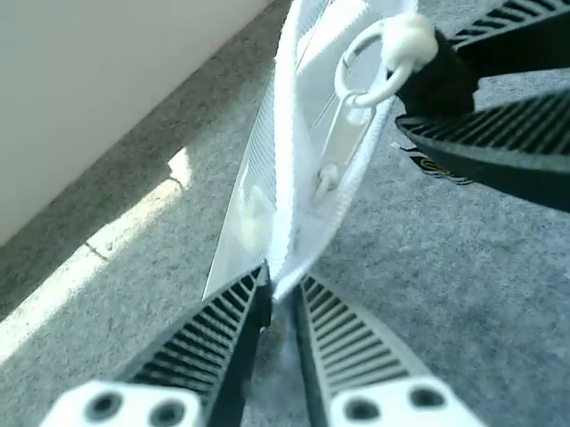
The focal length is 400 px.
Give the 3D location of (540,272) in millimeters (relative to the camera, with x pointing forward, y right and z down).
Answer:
(229, 145, 34)

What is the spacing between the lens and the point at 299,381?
23.8cm

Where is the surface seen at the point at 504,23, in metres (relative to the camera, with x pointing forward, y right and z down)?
(0.099, 0.054, -0.046)

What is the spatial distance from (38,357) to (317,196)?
30.7 cm

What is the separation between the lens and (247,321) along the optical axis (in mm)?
102

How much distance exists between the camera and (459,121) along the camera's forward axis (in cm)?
9.9

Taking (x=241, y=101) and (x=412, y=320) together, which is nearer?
(x=412, y=320)

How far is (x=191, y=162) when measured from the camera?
394 mm

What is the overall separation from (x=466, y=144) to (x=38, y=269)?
0.398 m

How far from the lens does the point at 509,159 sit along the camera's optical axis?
0.080 metres

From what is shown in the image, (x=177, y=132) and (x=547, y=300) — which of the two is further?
(x=177, y=132)

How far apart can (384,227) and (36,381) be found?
0.282 metres

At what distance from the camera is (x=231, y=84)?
1.476ft

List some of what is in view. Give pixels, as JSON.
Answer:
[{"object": "pouch", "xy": [307, 133]}]

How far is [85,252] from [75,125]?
0.142m

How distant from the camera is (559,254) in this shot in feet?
0.760

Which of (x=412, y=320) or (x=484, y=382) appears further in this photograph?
(x=412, y=320)

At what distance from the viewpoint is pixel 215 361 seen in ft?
0.279
